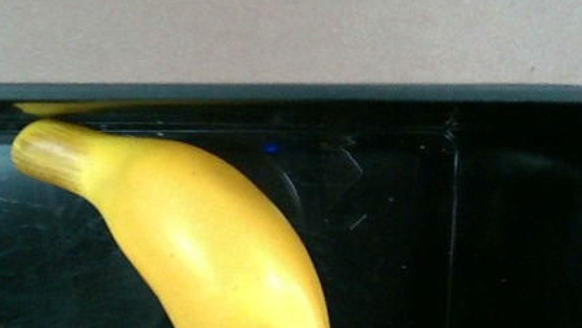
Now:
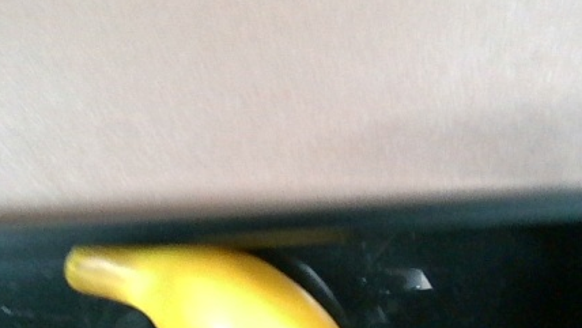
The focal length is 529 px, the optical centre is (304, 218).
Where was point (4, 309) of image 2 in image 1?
out of view
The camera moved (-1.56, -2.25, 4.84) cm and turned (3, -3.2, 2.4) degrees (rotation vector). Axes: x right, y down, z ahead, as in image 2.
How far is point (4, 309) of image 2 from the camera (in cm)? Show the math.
Same point in image 1: out of view, so can't triangulate
Estimated depth ≈ 17.1 cm
